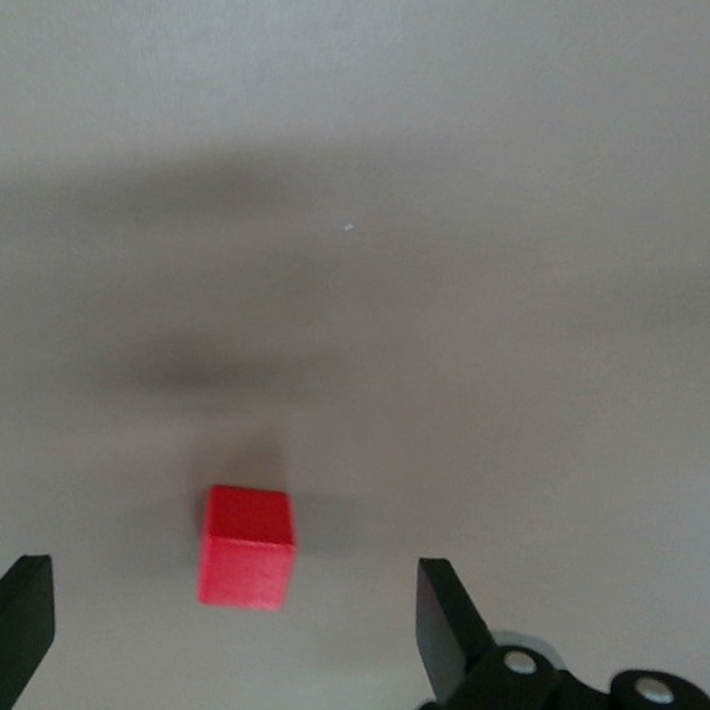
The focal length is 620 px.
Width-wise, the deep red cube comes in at 5.0cm.
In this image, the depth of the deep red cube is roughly 32.9cm.
